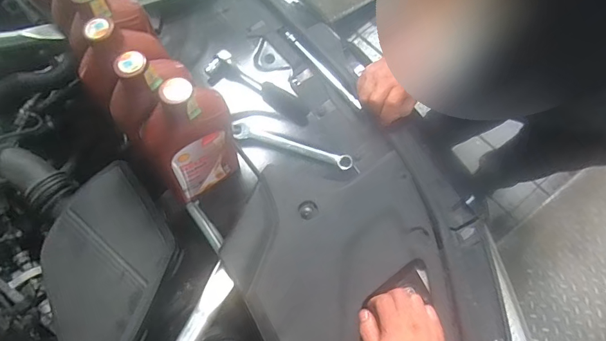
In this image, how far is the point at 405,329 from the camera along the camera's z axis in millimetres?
576

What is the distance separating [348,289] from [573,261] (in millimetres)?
1088

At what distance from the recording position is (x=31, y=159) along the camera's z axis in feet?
2.52

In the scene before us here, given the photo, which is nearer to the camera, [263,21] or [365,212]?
[365,212]

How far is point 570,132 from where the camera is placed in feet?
2.88

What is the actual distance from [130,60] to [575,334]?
136.7 centimetres

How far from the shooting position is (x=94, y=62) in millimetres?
565

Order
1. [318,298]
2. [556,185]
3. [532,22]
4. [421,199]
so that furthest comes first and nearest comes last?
[556,185] > [532,22] > [421,199] > [318,298]

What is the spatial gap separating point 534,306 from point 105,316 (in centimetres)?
120.1

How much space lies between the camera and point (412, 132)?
75.9cm

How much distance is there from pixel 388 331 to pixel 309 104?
0.39m

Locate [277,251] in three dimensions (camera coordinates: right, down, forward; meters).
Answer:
(-0.037, 0.119, 0.643)

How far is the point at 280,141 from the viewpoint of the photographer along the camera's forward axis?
0.71m

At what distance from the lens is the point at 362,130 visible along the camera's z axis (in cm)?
74.6

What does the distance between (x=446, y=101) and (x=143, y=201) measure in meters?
0.86

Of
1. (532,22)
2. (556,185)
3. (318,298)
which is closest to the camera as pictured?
(318,298)

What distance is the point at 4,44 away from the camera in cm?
81.7

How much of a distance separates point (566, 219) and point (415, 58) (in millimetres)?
754

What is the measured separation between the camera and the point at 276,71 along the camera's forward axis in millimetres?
787

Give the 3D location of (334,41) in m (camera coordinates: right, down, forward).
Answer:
(0.061, -0.245, 0.837)

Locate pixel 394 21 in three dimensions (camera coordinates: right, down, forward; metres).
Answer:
(0.268, -0.439, 1.297)

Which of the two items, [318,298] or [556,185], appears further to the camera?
[556,185]
